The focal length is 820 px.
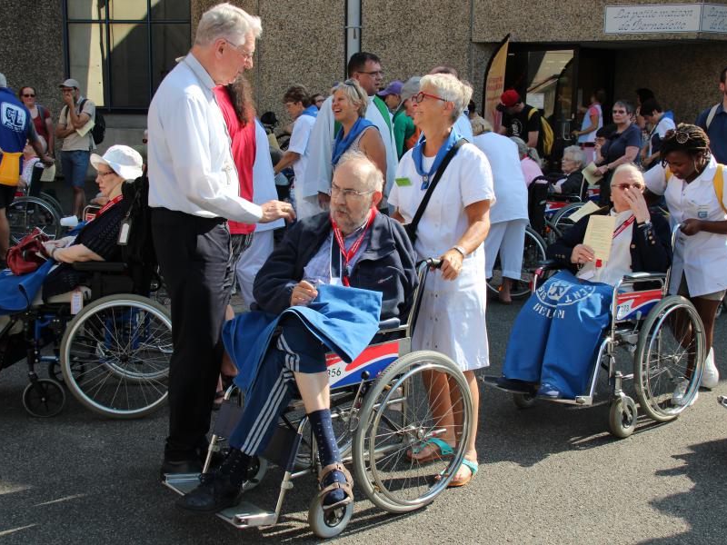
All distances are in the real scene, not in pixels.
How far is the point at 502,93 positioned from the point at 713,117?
14.8 feet

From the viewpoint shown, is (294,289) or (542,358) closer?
(294,289)

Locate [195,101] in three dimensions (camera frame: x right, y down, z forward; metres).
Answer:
(-0.67, -0.69, 3.29)

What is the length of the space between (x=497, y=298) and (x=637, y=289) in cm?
282

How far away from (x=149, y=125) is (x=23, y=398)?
6.73ft

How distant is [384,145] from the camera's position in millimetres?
5836

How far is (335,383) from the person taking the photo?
10.8ft

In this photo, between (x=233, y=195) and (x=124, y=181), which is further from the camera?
(x=124, y=181)

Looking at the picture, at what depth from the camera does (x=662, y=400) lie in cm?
490

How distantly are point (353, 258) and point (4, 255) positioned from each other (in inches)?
239

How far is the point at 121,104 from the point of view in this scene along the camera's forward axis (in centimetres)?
1556

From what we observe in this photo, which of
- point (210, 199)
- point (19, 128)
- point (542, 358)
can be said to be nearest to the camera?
point (210, 199)

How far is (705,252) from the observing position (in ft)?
16.2

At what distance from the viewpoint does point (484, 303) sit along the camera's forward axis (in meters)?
3.84

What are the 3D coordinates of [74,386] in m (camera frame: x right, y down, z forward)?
(-1.53, 0.60, 4.32)

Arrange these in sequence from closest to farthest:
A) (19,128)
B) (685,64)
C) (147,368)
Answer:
(147,368), (19,128), (685,64)

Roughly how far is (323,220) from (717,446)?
95.7 inches

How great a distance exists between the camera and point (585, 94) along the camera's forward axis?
1435cm

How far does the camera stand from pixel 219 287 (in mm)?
3540

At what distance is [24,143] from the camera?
28.0ft

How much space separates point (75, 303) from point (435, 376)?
2074 millimetres

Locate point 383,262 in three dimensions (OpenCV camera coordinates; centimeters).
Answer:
(9, -4, 347)
